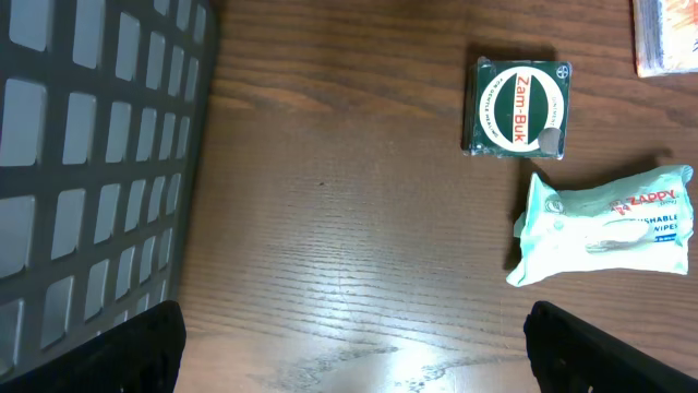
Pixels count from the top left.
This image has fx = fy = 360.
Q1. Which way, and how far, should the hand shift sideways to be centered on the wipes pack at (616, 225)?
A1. right: 17.0 centimeters

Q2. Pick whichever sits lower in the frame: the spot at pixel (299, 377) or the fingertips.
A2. the spot at pixel (299, 377)

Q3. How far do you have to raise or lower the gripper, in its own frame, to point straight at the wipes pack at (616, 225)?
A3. down: 4.3 centimeters

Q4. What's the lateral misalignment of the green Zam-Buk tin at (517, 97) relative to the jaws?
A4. right: 11.0 centimeters

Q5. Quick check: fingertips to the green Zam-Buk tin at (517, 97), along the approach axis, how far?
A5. 16.6 centimeters

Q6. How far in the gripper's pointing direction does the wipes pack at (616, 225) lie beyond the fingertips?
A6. 12.3 centimeters

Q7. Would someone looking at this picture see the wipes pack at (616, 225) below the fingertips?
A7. no

